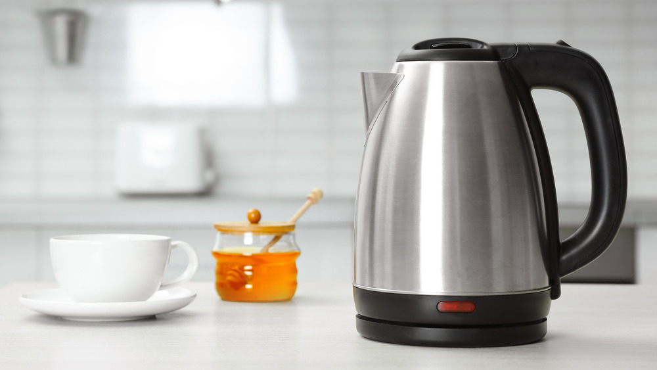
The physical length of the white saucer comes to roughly 0.16 m.
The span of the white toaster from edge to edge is 0.23 m.
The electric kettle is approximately 0.22 m in width.
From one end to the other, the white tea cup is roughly 0.13 m.
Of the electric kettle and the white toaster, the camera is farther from the white toaster.
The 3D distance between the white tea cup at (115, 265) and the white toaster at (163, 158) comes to 1.77 m.
